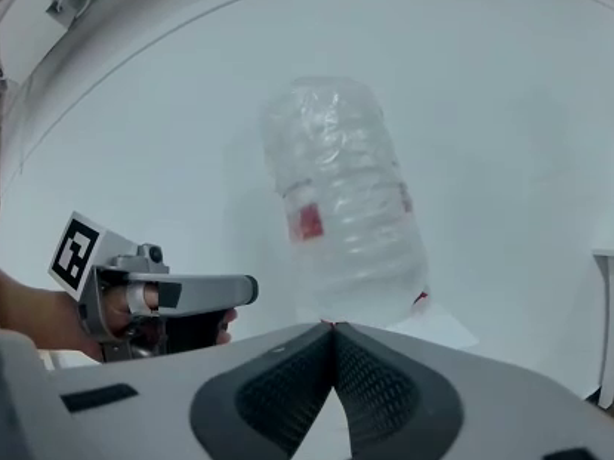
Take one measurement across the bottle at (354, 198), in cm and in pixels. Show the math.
Real span ≈ 23.2 cm
Edges: (287, 216), (406, 186)
Span in the image = √((406 − 287)² + (216 − 186)²) = 123 px
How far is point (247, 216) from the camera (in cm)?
64.2
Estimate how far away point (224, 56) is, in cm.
71.9
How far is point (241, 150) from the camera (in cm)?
66.7
